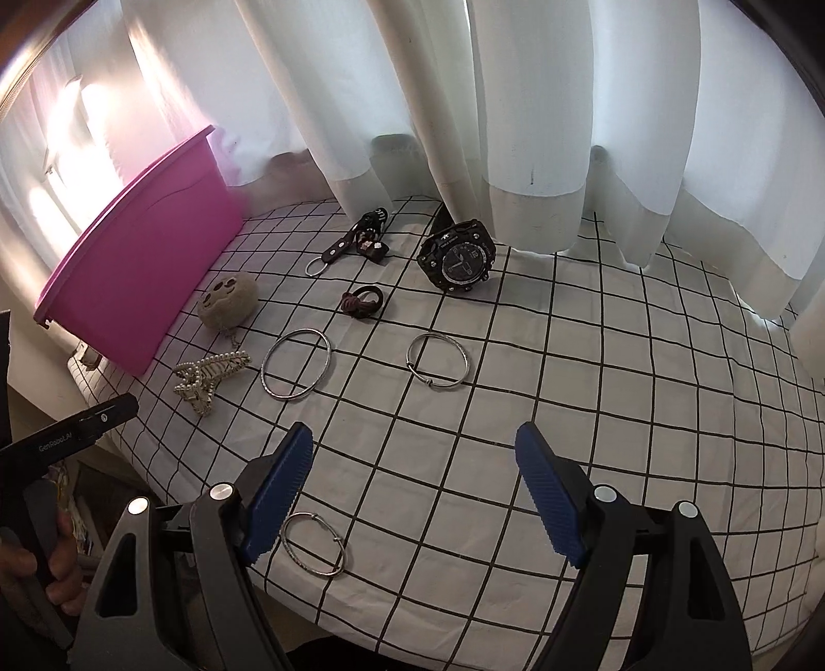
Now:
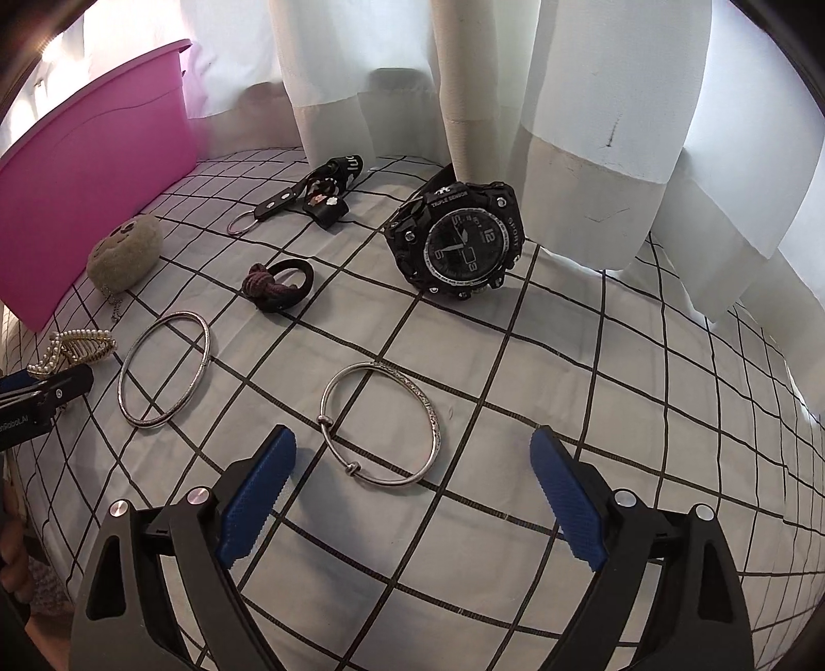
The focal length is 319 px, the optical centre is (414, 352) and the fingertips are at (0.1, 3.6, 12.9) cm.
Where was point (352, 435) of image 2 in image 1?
[425, 368]
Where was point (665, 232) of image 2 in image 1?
[604, 209]
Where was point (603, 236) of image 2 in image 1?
[546, 234]
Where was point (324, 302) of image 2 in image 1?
[392, 307]
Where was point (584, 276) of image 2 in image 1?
[542, 260]
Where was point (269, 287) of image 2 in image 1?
[359, 303]
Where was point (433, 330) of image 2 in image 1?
[455, 310]
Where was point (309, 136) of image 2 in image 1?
[345, 199]
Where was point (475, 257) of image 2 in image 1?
[470, 266]
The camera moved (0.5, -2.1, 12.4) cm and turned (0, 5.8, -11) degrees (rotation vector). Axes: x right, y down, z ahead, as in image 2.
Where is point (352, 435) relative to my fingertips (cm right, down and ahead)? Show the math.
Match in image 1: (425, 368)
Lens distortion: small
Without the rotation = (425, 368) rotated by (0, -5.8, 11) degrees = (390, 367)
Shift in y = 367 - 435 = -68 px
Pixels from centre = 367 - 352 = 15 px
Depth = (focal length · move down - pixels from centre · move ahead) / shift = (319 · (-2.1) - 15 · 12.4) / (-68) = (-669.9 - 186) / (-68) = -855.9 / (-68) = 12.6 cm
Right of the camera ≈ -2.6 cm
Down from the camera ≈ 3.4 cm
From the fingertips = (right, down, depth) - fingertips = (-2.6, 3.4, 12.6) - (0.1, 3.6, 12.9) = (-2.7, -0.2, -0.3) cm
Between the fingers? maybe
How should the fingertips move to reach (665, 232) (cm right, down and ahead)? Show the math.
Match in image 1: (604, 209)
Lens distortion: too large to triangulate
Depth ≈ 18.5 cm
Right of the camera ≈ 20.5 cm
Down from the camera ≈ -9.7 cm
From the fingertips = (right, down, depth) - fingertips = (20.5, -9.7, 18.5) - (0.1, 3.6, 12.9) = (20.4, -13.3, 5.6) cm
Between the fingers? no
